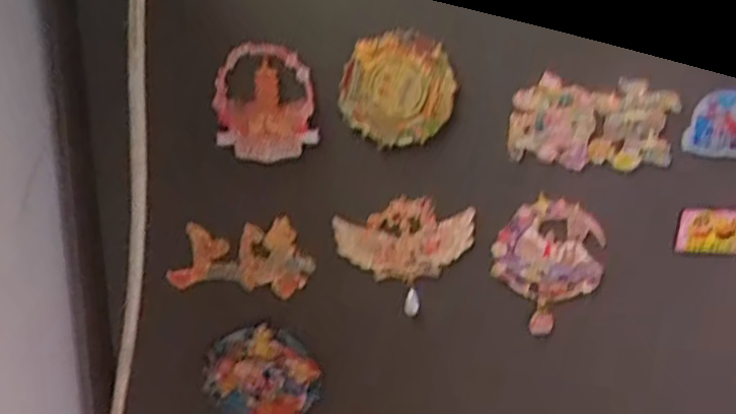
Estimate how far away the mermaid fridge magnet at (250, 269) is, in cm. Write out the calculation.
Endpoints: (166, 273), (305, 285)
Real size ~ 10.2 cm
Apparent size = sqrt((305 - 166)**2 + (285 - 273)**2) = 140 px
Focal length ~ 730 px
Depth = focal length * real size / apparent size = 730 * 10.2 / 140 = 53.2 cm
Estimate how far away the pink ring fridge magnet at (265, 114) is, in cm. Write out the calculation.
Endpoints: (265, 43), (265, 163)
Real size ~ 8.0 cm
Apparent size = 163 - 43 = 120 px
Depth = focal length * real size / apparent size = 730 * 8.0 / 120 = 48.7 cm
